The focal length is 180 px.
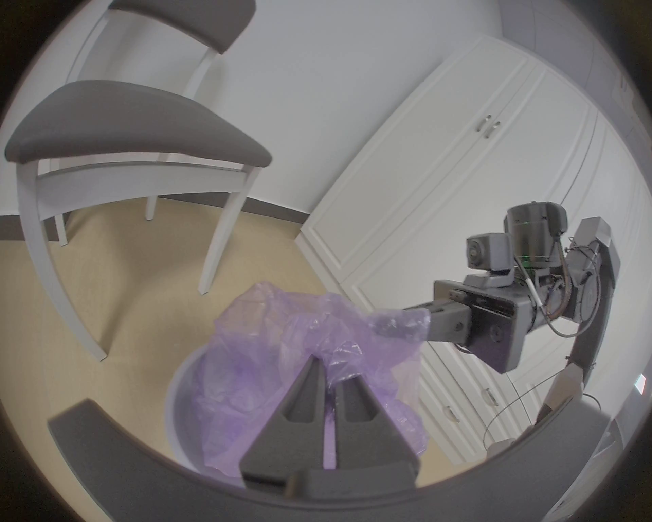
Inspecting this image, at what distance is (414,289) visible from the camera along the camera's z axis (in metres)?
0.642

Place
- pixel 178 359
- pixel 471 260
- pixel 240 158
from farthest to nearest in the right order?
1. pixel 178 359
2. pixel 240 158
3. pixel 471 260

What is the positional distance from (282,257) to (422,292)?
647mm

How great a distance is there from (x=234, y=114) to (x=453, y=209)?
0.911 metres

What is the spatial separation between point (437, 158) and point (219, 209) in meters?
1.009

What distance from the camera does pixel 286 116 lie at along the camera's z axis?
0.635 meters

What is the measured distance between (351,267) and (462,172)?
0.609m

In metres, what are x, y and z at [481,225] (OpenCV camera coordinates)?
(0.547, -0.127, 0.496)

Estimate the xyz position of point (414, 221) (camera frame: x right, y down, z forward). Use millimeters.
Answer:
(343, -156, 640)

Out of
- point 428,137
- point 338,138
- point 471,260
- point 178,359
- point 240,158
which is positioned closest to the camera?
point 471,260

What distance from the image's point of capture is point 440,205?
0.578 meters

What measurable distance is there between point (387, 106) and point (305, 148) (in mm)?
601

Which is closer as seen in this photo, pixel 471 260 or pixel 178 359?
pixel 471 260

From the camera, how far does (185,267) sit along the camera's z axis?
474 millimetres

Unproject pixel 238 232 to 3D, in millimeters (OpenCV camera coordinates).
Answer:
(-409, -132, 766)

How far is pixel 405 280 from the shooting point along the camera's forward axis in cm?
66.2

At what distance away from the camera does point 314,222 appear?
0.933 meters

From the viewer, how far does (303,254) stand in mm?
995

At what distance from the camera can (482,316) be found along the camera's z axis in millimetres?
96

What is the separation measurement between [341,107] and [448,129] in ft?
1.729

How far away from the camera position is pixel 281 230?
3.365ft

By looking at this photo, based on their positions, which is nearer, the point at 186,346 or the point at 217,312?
the point at 186,346

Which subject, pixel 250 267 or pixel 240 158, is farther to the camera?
pixel 250 267
